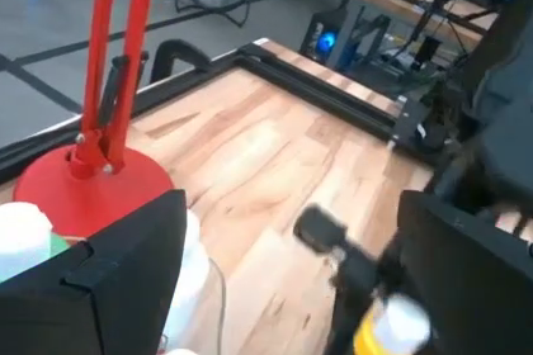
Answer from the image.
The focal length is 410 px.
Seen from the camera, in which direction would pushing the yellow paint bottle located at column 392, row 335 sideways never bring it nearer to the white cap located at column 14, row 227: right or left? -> Right.
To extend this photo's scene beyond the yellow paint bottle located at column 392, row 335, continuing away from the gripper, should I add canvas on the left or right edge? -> Right.
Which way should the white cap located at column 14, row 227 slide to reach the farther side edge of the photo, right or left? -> Right.
